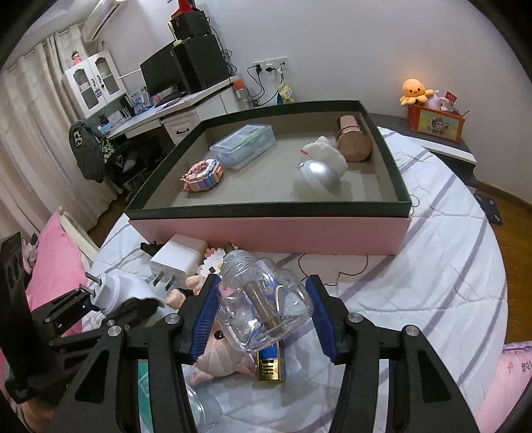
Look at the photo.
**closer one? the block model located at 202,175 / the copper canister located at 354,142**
The copper canister.

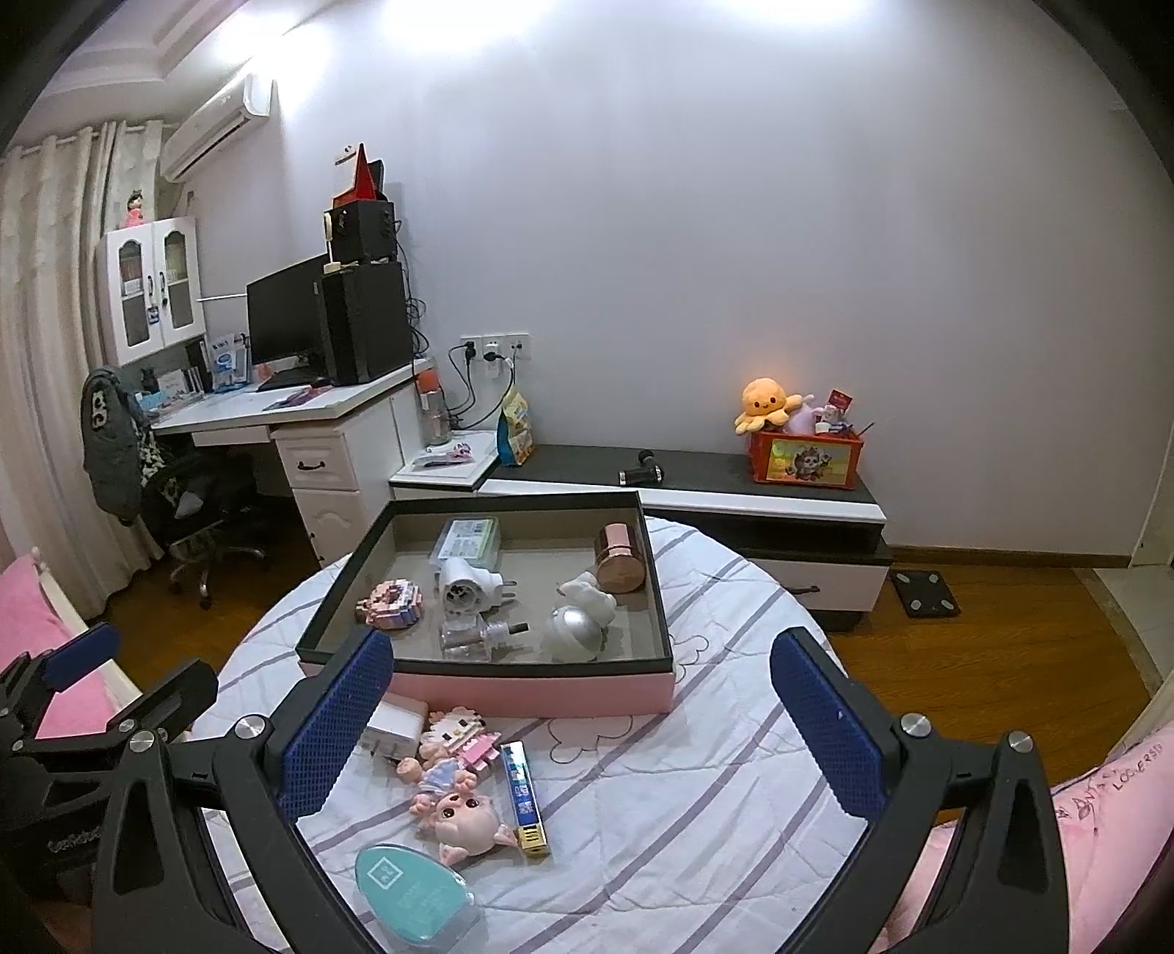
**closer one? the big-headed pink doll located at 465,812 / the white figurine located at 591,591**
The big-headed pink doll.

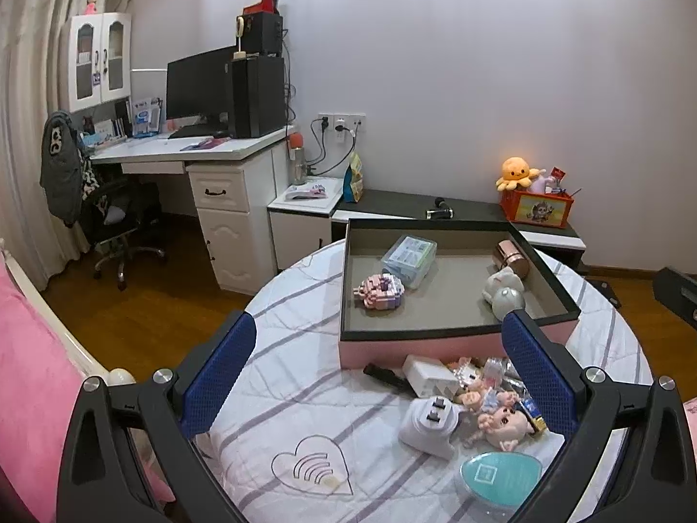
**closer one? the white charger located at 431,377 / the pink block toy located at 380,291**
The white charger.

